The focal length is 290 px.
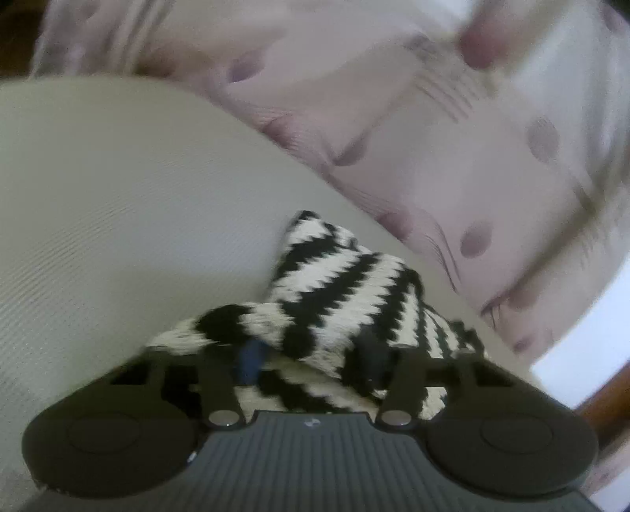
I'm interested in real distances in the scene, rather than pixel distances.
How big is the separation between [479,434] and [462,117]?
0.440 metres

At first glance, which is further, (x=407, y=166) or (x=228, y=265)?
(x=407, y=166)

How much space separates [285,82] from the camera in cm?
42.1

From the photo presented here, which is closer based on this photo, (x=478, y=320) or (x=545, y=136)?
(x=545, y=136)

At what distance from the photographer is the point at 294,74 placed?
1.349 feet

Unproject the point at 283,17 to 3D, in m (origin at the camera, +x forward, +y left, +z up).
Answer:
(0.361, 0.050, 0.405)

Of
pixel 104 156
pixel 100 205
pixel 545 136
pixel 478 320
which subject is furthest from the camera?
pixel 478 320

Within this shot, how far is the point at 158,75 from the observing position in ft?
1.361

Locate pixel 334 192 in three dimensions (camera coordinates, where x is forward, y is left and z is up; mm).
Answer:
(459, -32, 113)

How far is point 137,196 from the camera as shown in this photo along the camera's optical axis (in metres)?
0.189

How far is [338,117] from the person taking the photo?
42.4 cm

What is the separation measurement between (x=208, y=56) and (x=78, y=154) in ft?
1.193

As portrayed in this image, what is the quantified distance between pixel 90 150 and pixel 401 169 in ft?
1.353

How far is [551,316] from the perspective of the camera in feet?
1.563

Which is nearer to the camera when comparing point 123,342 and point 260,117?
point 123,342

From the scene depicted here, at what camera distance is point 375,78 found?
1.252 feet

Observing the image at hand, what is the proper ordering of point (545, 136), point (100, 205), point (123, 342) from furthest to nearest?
1. point (545, 136)
2. point (100, 205)
3. point (123, 342)

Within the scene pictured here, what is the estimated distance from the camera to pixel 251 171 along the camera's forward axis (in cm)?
33.3

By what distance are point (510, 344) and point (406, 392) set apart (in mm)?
639

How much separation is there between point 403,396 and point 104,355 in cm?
12.5

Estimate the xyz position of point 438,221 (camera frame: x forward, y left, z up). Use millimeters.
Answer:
(471, -212, 72)

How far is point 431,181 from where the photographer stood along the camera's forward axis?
1.422 ft

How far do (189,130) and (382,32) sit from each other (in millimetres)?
329
